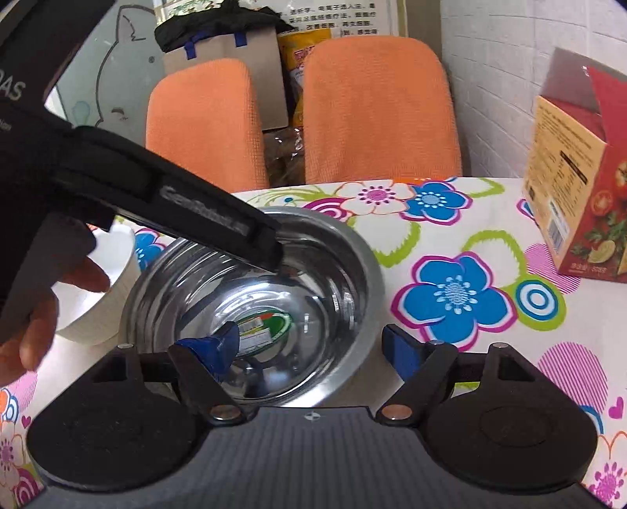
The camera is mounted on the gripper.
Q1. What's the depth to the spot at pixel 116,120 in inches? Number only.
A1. 44.6

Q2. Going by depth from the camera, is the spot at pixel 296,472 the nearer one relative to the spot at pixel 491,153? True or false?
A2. true

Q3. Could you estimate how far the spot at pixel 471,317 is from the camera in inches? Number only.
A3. 6.3

